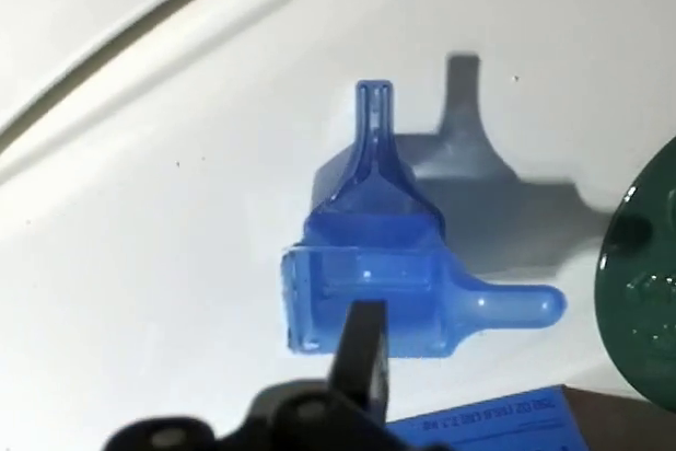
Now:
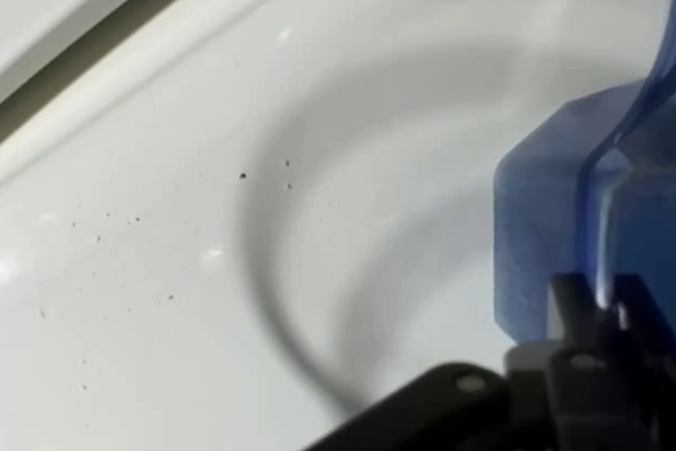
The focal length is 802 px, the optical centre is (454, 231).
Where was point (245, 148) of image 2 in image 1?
[175, 146]
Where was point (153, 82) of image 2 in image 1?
[124, 105]
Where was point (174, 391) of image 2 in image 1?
[138, 262]
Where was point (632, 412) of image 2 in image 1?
on the gripper
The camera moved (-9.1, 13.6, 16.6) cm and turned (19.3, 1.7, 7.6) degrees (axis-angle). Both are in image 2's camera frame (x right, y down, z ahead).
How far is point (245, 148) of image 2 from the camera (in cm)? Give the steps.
Match in image 1: (175, 146)
Lens distortion: small
Without the rotation = (175, 146) rotated by (-19.3, -1.7, -7.6) degrees = (148, 461)
Disparity in y = 461 - 148 = 313 px
Pixels from centre = 461 - 231 = 230 px
Depth = (focal length × move down - pixels from centre × move ahead) / disparity = (802 × 13.6 - 230 × 16.6) / 313 = (10907.2 - 3818) / 313 = 7089.2 / 313 = 22.6 cm
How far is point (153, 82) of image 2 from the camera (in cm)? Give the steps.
Match in image 1: (124, 105)
Lens distortion: small
Without the rotation = (124, 105) rotated by (-19.3, -1.7, -7.6) degrees = (95, 425)
Disparity in y = 425 - 82 = 343 px
Pixels from centre = 425 - 231 = 194 px
Depth = (focal length × move down - pixels from centre × move ahead) / disparity = (802 × 13.6 - 194 × 16.6) / 343 = (10907.2 - 3220.4) / 343 = 7686.8 / 343 = 22.4 cm
